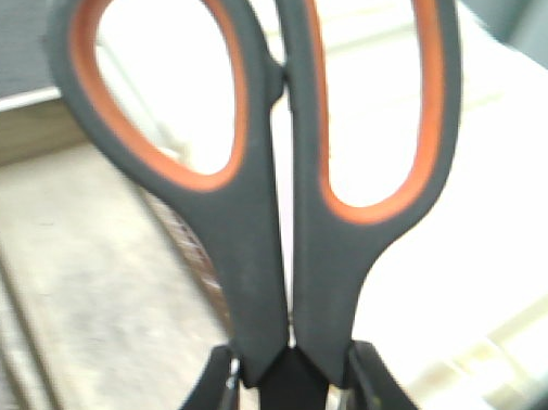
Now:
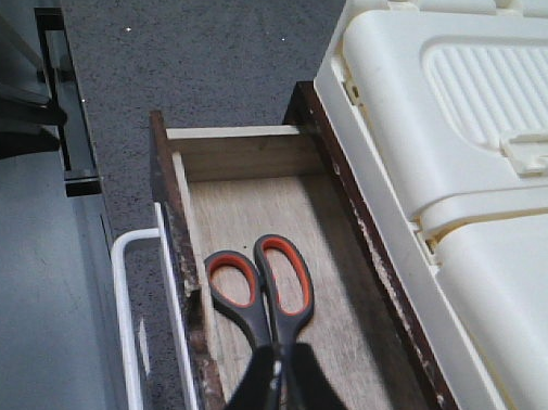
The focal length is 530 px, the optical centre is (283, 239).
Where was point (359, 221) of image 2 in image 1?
hidden
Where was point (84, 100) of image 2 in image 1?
out of view
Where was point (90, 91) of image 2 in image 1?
out of view
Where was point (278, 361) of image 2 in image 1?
on the gripper
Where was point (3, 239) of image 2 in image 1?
out of view
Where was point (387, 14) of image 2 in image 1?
out of view
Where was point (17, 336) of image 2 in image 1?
out of view
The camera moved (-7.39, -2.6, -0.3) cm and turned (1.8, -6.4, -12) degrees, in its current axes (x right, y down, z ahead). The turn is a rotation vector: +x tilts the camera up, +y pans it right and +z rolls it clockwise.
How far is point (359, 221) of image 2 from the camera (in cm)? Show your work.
Match in image 1: hidden, so can't triangulate
Depth ≈ 31.4 cm
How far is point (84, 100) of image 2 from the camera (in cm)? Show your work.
Match in image 1: out of view, so can't triangulate
Depth ≈ 60.0 cm
